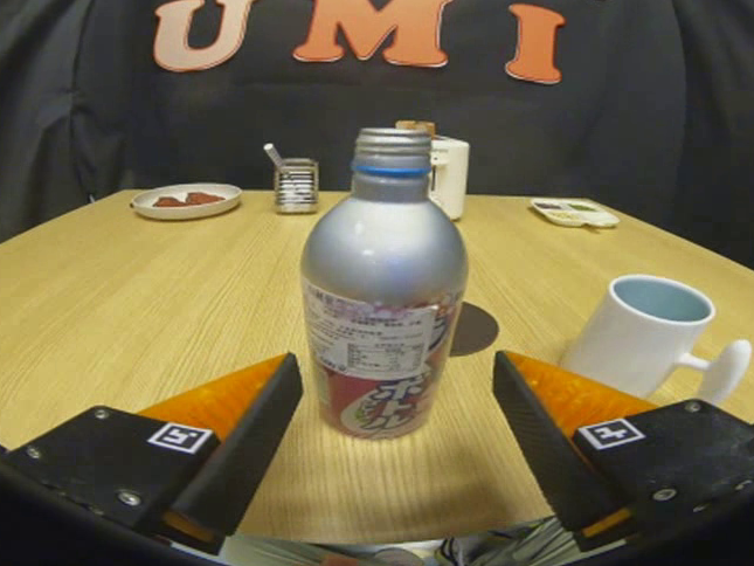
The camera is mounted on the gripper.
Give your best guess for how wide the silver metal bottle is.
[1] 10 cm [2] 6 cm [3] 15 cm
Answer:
[2] 6 cm
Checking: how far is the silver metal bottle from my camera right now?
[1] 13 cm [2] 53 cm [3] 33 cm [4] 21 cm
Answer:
[1] 13 cm
